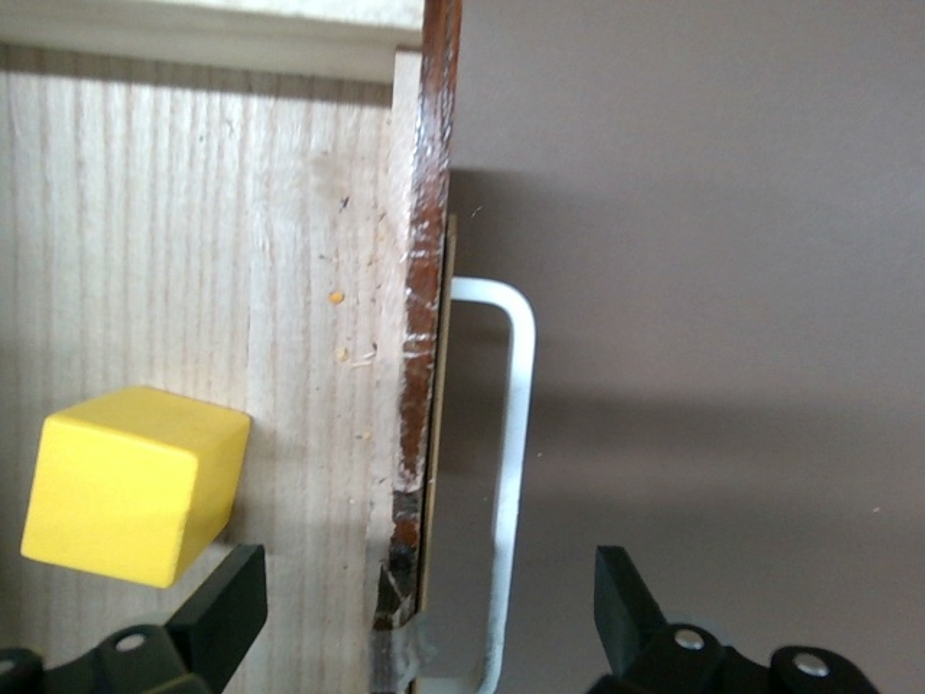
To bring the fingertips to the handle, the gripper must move 0.013 m to the right, 0.082 m up and 0.061 m forward.
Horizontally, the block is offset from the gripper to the left.
